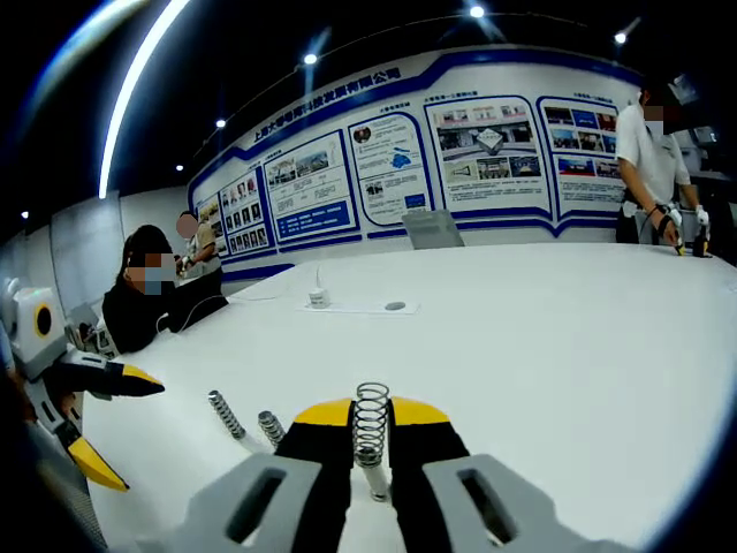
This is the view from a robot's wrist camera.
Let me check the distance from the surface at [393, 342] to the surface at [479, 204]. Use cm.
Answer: It's about 188.8 centimeters.
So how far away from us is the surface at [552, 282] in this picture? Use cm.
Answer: 42.0 centimeters or so.
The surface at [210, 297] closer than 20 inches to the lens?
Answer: No.
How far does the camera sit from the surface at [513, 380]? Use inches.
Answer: That's 8.2 inches.
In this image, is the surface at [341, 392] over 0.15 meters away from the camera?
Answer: Yes.
